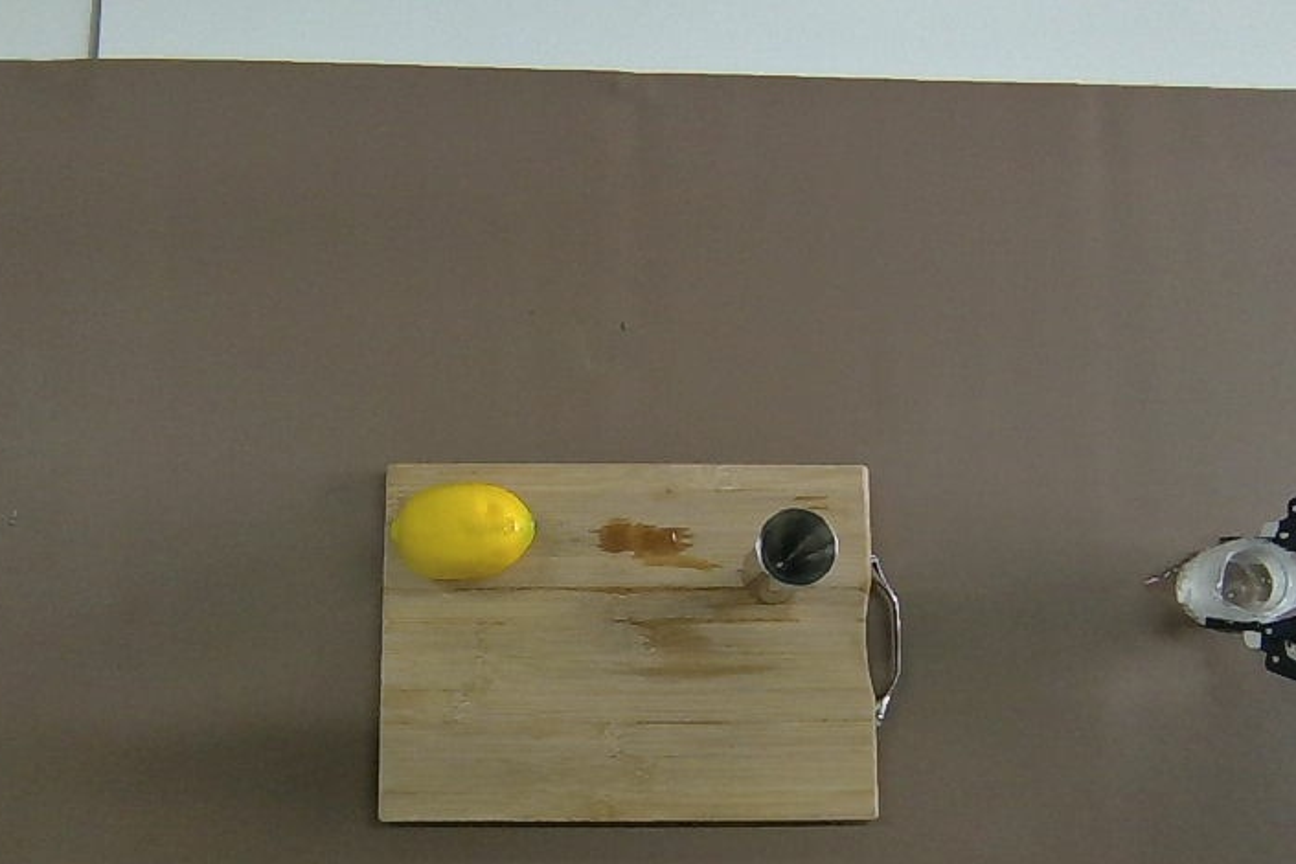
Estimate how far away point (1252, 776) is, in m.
0.86
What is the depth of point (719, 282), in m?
0.91
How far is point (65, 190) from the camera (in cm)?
91.6
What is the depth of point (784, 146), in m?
0.93
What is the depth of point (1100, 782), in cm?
86.1
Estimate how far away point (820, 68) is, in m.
0.94
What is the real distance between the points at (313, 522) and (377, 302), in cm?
16.5
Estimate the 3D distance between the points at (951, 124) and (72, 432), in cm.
67.4
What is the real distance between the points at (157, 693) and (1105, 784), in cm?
65.1
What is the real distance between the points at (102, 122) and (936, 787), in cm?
76.6
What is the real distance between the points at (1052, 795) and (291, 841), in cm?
51.8
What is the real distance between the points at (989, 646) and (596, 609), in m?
0.28
